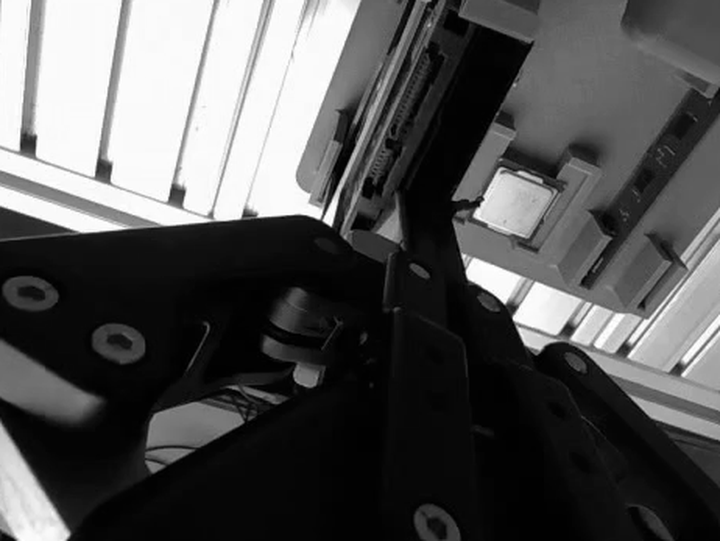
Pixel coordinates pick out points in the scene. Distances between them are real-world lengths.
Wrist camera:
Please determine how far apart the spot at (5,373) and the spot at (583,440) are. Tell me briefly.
0.076 m

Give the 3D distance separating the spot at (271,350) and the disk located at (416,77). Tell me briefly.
roughly 0.073 m

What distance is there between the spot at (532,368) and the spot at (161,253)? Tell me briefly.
Roughly 0.067 m.

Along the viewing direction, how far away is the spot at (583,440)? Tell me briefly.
Looks like 0.087 m.

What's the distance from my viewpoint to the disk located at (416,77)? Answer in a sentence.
The disk located at (416,77) sits about 0.142 m away.

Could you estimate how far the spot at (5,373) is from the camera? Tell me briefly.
Estimated at 0.072 m.

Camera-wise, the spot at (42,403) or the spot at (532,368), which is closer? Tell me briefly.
The spot at (42,403).

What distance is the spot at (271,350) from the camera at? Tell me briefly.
0.110 m from the camera.

